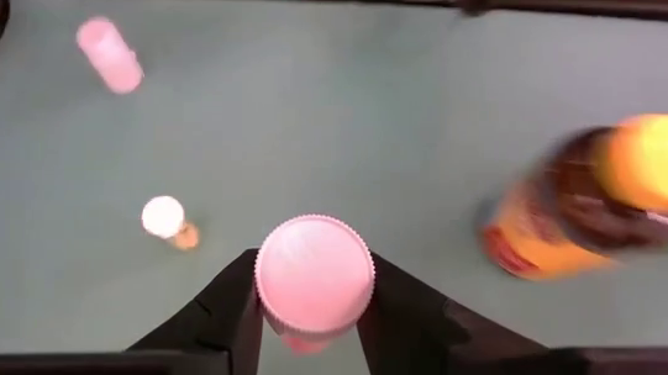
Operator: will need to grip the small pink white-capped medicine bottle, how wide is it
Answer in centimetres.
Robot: roughly 2.7 centimetres
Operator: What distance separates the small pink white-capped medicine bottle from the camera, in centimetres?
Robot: Estimated at 8.7 centimetres.
